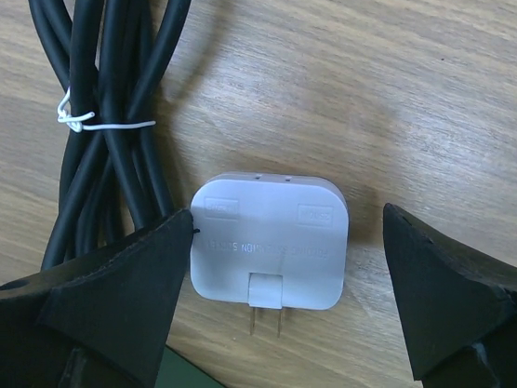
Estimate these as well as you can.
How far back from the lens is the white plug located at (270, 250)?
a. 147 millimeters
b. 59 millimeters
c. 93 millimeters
a

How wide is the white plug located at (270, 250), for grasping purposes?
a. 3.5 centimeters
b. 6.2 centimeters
b

